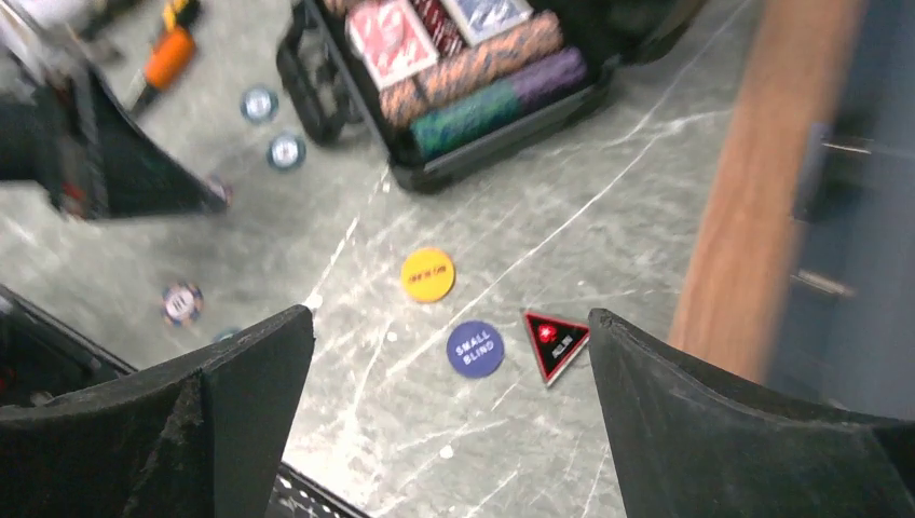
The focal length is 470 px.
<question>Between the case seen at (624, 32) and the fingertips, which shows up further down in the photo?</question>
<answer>The fingertips.</answer>
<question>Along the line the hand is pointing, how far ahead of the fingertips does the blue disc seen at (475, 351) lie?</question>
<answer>114 mm.</answer>
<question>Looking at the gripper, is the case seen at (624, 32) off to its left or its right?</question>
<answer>Right.</answer>
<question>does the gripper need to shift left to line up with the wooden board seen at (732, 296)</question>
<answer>No.</answer>
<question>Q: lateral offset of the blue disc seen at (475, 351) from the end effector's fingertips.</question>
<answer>13 mm to the right.</answer>
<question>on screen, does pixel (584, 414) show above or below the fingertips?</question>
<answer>Below.</answer>
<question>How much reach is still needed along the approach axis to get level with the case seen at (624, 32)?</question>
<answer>326 mm.</answer>
